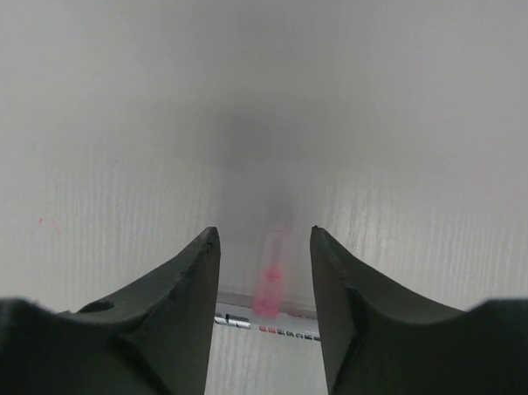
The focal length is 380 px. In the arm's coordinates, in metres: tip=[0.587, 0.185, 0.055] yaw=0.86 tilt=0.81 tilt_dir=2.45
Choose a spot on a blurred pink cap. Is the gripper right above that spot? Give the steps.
Blurred pink cap: pixel (270, 276)
Where the gripper would land: (267, 222)
Offset right in the image ~ 0.002 m
Offset up in the image ~ -0.026 m
Image right, in the arm's axes = (cos(yaw), sin(yaw)) = (cos(0.86), sin(0.86)) = (0.652, 0.758)
Image up, in the arm's axes = (-sin(yaw), cos(yaw)) = (-0.758, 0.652)
Move = offset right * image right + offset up * image up = 0.002 * (0.652, 0.758) + (-0.026) * (-0.758, 0.652) = (0.021, -0.015) m
Goal = tip + move = (0.587, 0.185) + (0.021, -0.015) = (0.608, 0.170) m
Distance to move = sqrt(0.021**2 + (-0.015)**2) = 0.026 m
Lined up (within 0.02 m)? 0.026 >= 0.02, so no
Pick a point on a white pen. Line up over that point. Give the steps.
White pen: pixel (265, 324)
Where the gripper would land: (267, 222)
Offset right in the image ~ -0.001 m
Offset up in the image ~ -0.051 m
Image right, in the arm's axes = (cos(yaw), sin(yaw)) = (cos(0.86), sin(0.86)) = (0.652, 0.758)
Image up, in the arm's axes = (-sin(yaw), cos(yaw)) = (-0.758, 0.652)
Move = offset right * image right + offset up * image up = -0.001 * (0.652, 0.758) + (-0.051) * (-0.758, 0.652) = (0.038, -0.034) m
Goal = tip + move = (0.587, 0.185) + (0.038, -0.034) = (0.625, 0.151) m
Distance to move = sqrt(0.038**2 + (-0.034)**2) = 0.051 m
Lined up to begin with (within 0.02 m)? 0.051 >= 0.02, so no
